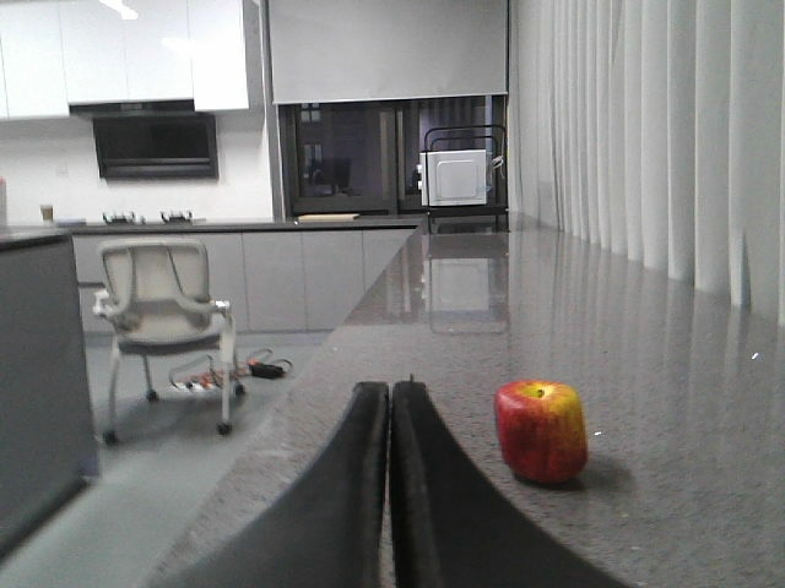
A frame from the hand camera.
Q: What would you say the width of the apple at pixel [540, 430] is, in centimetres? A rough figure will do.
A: 6
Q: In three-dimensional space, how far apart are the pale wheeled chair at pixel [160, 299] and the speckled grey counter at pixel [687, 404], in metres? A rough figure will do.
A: 2.38
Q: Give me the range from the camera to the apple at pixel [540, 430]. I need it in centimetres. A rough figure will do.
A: 42
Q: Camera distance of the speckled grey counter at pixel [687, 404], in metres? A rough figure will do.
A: 0.58
